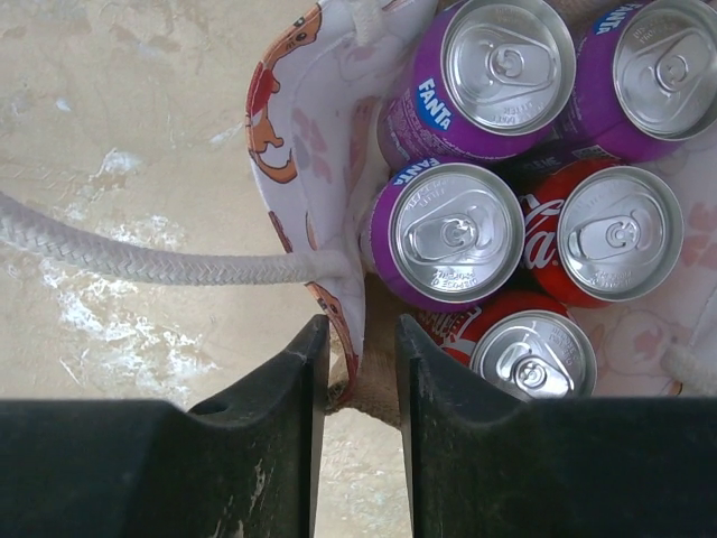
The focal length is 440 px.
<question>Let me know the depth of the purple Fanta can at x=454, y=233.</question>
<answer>Depth: 17.1 centimeters.</answer>
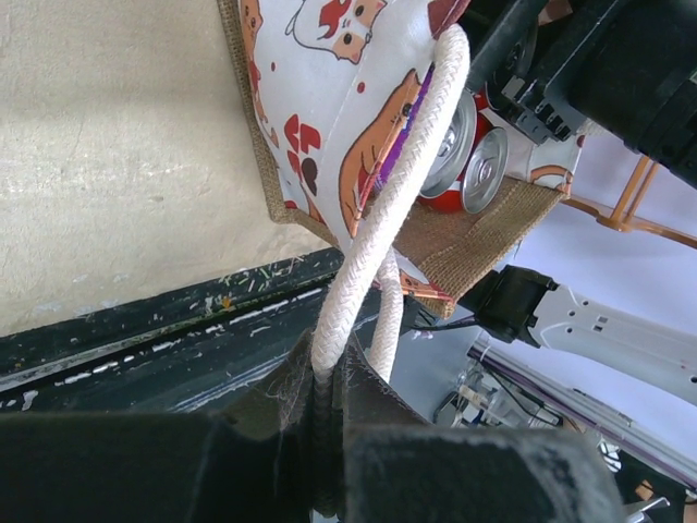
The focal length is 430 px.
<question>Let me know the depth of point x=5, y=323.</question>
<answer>Depth: 20.5 centimeters.</answer>
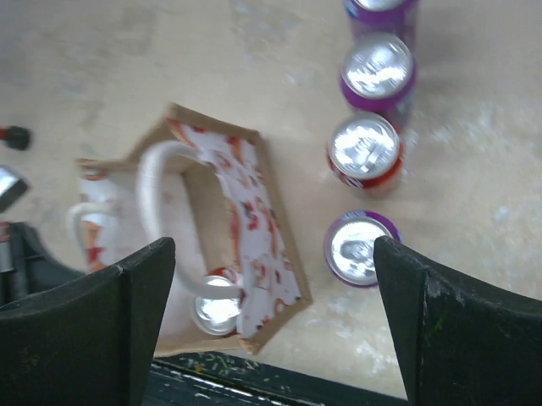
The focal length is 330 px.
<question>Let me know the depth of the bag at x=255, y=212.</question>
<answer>Depth: 31.6 centimeters.</answer>
